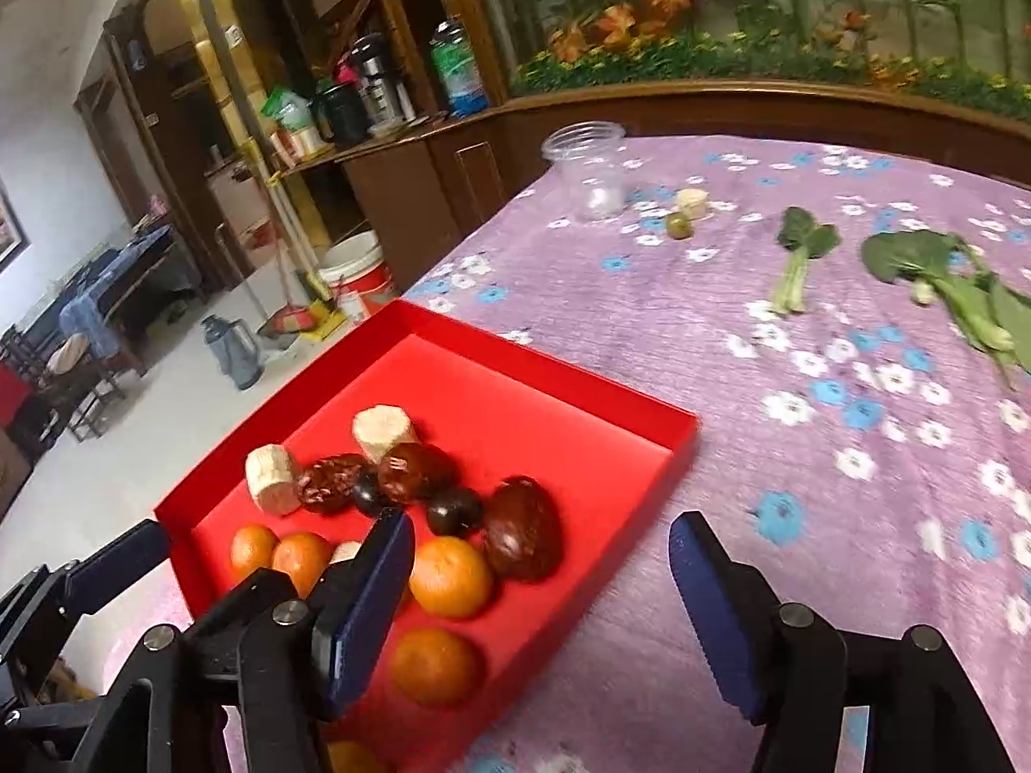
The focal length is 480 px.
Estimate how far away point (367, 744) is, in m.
0.154
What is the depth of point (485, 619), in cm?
19.0
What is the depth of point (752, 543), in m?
0.189
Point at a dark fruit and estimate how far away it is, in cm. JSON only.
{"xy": [453, 513], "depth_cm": 21.1}
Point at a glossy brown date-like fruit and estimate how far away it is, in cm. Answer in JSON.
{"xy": [522, 520], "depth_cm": 19.4}
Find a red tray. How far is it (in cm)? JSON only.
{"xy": [497, 404], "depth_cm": 28.2}
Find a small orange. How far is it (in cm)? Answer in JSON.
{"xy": [436, 665], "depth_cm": 15.6}
